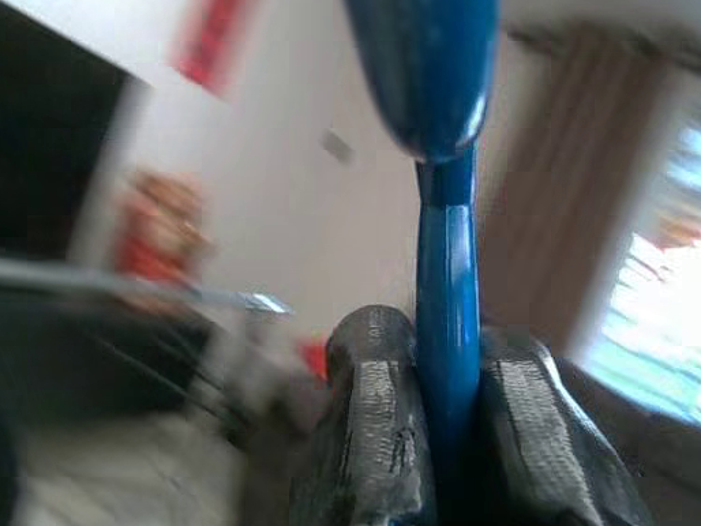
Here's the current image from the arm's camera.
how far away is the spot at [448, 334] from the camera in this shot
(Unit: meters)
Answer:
Maybe 0.072m.
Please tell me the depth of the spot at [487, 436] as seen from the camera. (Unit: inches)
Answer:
Around 2.6in.
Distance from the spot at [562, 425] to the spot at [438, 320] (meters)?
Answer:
They're about 0.020m apart.
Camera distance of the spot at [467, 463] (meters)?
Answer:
Roughly 0.069m from the viewpoint.
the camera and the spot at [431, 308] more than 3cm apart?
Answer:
Yep.
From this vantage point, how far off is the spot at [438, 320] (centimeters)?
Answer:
About 7.3cm.
